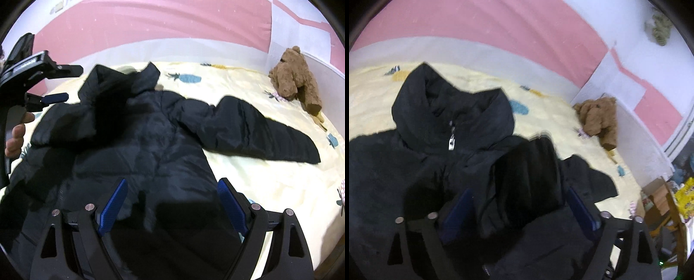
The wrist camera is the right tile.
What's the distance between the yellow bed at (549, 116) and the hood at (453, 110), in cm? 51.1 cm.
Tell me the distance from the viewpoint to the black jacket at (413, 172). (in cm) 15.3 cm.
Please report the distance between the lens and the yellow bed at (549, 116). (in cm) 65.8 cm.
